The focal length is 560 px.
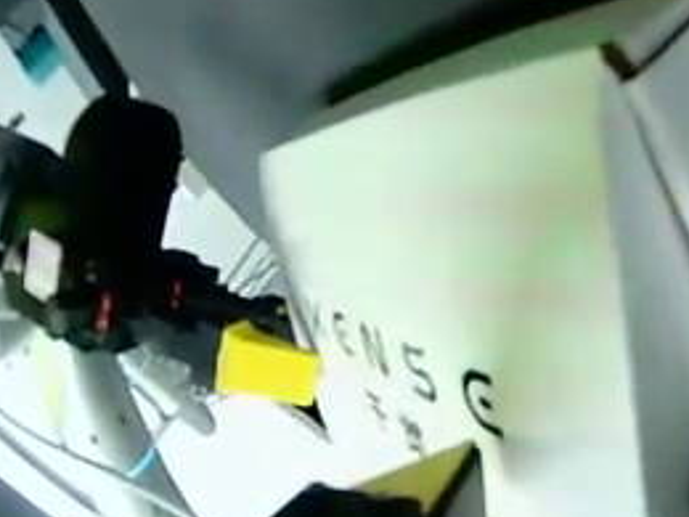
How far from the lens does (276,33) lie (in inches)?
8.98

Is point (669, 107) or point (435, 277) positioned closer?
point (669, 107)

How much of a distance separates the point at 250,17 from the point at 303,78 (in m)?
0.04

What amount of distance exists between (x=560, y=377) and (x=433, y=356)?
4.8 cm

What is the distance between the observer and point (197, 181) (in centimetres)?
277.0

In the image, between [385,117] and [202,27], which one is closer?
[385,117]

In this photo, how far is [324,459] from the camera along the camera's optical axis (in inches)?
130.90

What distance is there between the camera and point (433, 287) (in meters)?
0.12

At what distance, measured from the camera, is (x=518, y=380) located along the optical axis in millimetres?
105

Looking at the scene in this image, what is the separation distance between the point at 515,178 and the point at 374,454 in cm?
16.5

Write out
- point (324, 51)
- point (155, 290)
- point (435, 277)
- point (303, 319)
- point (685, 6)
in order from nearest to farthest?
point (685, 6)
point (435, 277)
point (324, 51)
point (303, 319)
point (155, 290)

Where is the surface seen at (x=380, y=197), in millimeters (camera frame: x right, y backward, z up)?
(9, -137, 15)

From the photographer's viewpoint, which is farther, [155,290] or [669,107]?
[155,290]

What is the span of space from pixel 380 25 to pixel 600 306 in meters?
0.12

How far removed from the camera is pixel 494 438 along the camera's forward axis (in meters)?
0.12

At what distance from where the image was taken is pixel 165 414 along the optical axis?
5.341 ft

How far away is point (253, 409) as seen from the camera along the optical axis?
3195 millimetres

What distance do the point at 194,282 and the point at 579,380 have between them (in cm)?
24.4

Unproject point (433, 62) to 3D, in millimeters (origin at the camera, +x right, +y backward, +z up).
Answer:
(22, -142, 52)

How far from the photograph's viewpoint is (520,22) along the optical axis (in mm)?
117

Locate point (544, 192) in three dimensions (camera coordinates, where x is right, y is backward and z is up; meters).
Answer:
(0.031, -0.081, 0.010)

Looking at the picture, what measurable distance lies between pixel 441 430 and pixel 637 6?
0.392 ft

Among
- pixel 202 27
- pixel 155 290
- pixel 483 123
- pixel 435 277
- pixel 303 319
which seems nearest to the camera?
pixel 483 123
